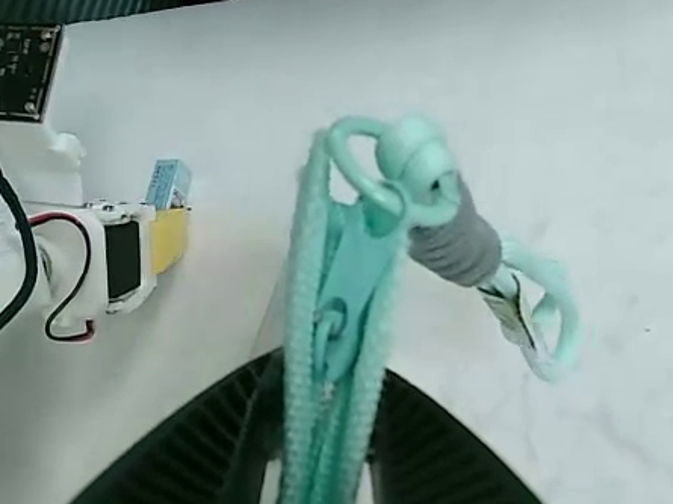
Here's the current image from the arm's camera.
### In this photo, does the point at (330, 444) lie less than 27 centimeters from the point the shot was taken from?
Yes

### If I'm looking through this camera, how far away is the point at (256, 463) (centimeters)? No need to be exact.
About 12 centimeters

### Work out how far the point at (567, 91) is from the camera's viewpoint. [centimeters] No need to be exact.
About 35 centimeters

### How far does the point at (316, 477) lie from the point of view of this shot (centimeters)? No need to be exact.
About 12 centimeters

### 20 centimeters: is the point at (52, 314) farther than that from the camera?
Yes

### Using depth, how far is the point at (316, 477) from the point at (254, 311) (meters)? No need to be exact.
About 0.22 meters

